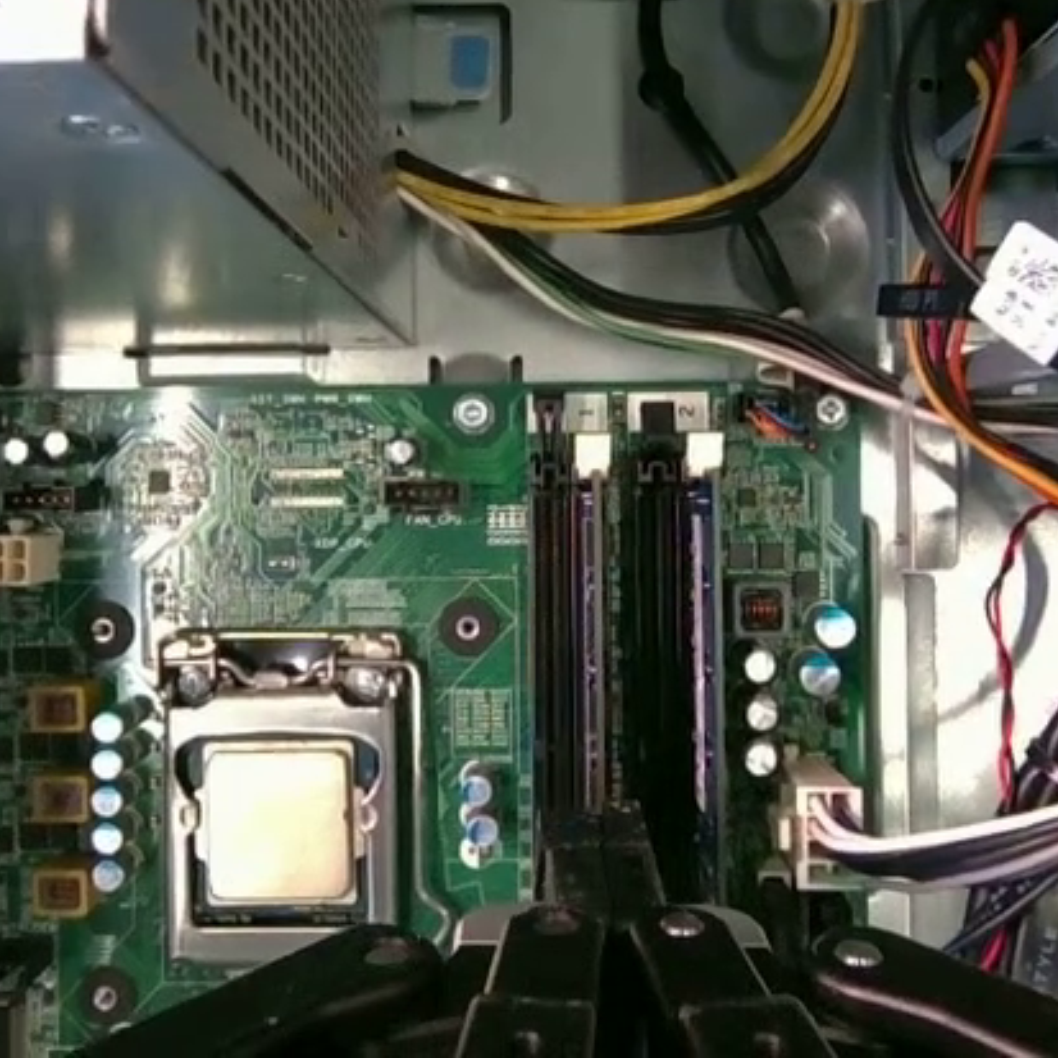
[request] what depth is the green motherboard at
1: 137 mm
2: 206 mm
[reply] 2: 206 mm
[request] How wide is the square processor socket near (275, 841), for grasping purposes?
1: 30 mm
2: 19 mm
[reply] 1: 30 mm
